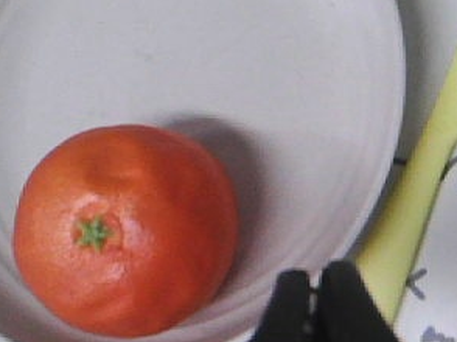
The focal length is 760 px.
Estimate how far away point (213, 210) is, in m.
0.24
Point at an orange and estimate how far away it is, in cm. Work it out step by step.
Position in the image: (126, 219)
Edges: (18, 212), (235, 248)
Size in pixels = √((235 - 18)² + (248 - 212)²) = 220 px
Physical size ≈ 6.9 cm
Distance = focal length × physical size / size in pixels = 760 × 6.9 / 220 = 23.8 cm
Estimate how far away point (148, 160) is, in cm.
23.5
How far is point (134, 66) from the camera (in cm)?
30.7
